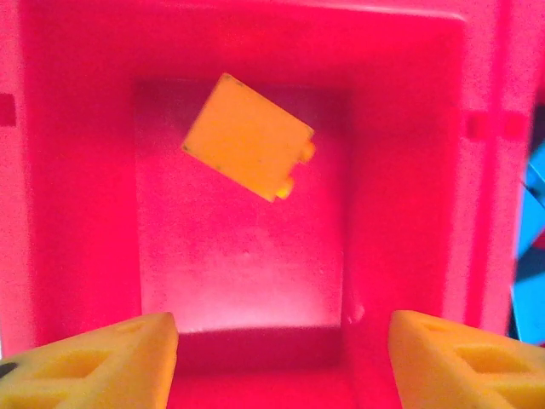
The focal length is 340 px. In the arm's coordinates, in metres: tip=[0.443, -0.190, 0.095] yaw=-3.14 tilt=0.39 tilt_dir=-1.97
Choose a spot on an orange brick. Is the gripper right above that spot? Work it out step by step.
Orange brick: pixel (246, 136)
Going straight down, the gripper lands at: (258, 264)
Gap right in the picture ≈ -0.007 m
Gap up in the picture ≈ 0.057 m
Picture right, in the arm's axes = (cos(yaw), sin(yaw)) = (cos(-3.14), sin(-3.14)) = (-1.000, -0.002)
Picture up, in the arm's axes = (-sin(yaw), cos(yaw)) = (0.002, -1.000)
Move = gap right × picture right + gap up × picture up = -0.007 × (-1.000, -0.002) + 0.057 × (0.002, -1.000) = (0.007, -0.057) m
New position = tip + move = (0.443, -0.190) + (0.007, -0.057) = (0.450, -0.247) m
Length of the move = √(0.007² + (-0.057)²) = 0.057 m
Lined up (within 0.02 m)? 0.057 ≥ 0.02, so no
